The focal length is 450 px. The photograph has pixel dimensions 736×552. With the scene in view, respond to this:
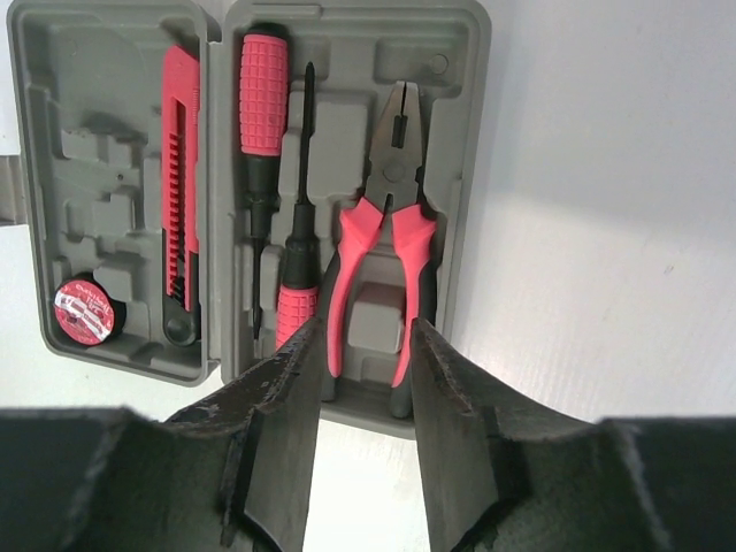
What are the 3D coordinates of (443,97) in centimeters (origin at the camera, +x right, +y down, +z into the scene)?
(3.1, -7.8, 19.5)

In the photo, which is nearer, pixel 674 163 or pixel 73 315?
pixel 674 163

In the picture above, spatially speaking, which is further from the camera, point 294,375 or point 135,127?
point 135,127

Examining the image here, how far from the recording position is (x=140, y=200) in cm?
25.3

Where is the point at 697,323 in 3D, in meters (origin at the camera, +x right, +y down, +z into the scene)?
(0.148, 0.022, 0.202)

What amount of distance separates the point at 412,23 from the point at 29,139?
223mm

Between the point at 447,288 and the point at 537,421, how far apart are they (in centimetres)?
13.6

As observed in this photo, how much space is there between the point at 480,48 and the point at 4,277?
34.1 cm

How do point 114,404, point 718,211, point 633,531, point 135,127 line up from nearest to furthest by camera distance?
point 633,531, point 718,211, point 135,127, point 114,404

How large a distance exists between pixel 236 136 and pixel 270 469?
18.7 cm

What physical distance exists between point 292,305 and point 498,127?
13.0cm

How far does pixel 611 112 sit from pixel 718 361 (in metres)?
0.12

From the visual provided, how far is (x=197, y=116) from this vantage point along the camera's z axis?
8.88 inches

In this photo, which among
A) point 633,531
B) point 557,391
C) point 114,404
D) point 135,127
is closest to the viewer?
point 633,531

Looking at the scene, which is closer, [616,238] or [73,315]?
[616,238]

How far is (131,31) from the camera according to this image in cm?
22.8

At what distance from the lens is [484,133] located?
0.21 metres

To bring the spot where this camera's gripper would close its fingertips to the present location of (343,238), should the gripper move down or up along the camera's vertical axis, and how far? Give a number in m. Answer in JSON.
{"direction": "up", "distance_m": 0.034}

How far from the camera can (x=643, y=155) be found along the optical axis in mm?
193

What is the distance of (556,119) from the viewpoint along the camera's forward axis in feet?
0.65

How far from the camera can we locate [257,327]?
0.803 feet

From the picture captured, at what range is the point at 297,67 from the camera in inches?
8.39

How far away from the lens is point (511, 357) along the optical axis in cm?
22.8

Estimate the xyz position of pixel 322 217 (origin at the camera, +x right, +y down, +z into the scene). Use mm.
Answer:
(-24, -29, 223)

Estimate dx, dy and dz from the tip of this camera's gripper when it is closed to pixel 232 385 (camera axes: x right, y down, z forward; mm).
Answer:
(-26, 5, -60)

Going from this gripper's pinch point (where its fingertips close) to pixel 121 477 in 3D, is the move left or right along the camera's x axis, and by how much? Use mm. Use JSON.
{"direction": "left", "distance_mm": 17}

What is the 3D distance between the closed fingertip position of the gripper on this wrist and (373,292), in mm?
76
